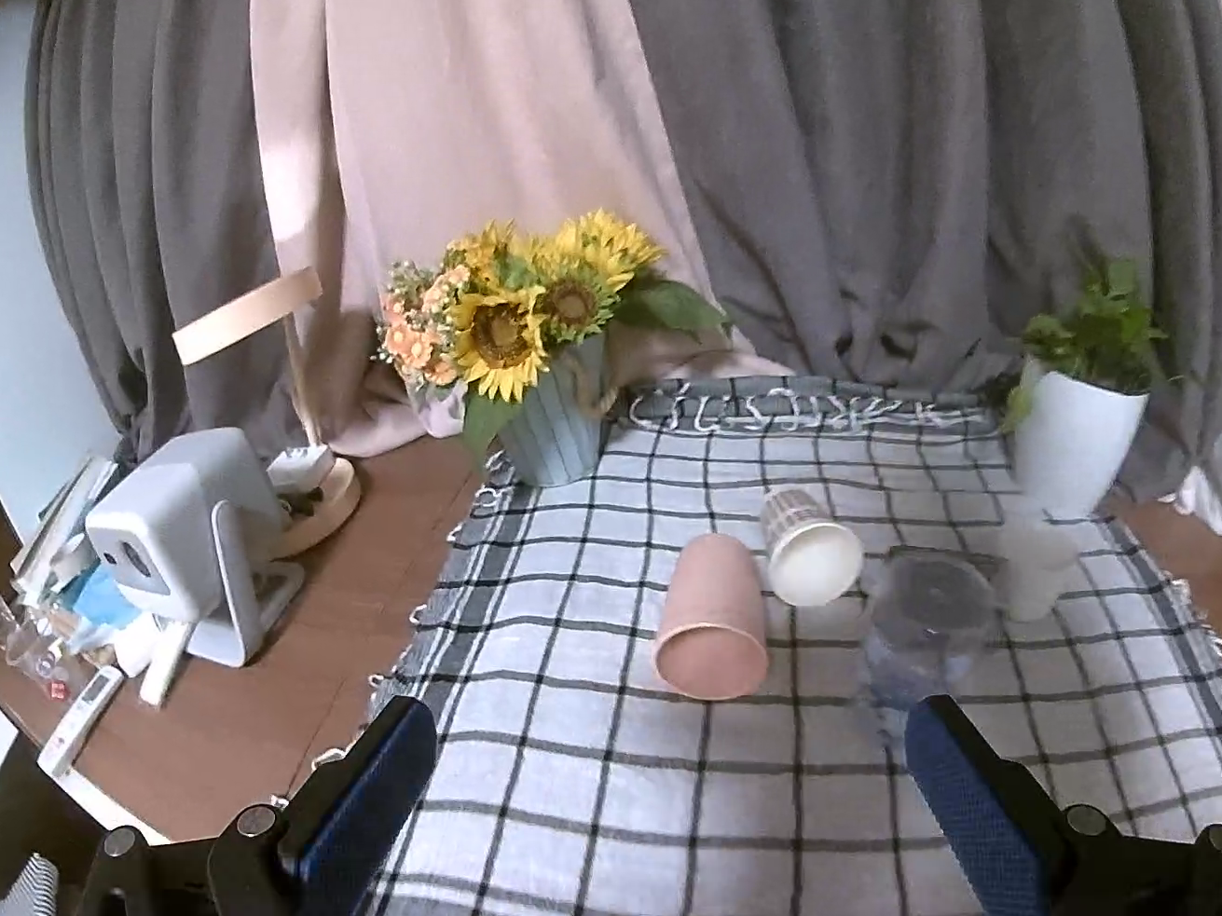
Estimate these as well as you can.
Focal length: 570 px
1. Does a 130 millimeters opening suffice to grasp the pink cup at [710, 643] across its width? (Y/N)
Y
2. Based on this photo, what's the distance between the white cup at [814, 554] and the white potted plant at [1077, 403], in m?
Looks like 0.308 meters.
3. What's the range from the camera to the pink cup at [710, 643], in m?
Estimated at 0.393 meters.
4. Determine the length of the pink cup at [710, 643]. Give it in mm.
Roughly 122 millimeters.
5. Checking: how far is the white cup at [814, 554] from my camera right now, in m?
I'd say 0.426 meters.
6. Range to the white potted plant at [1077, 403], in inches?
Close to 16.9 inches.
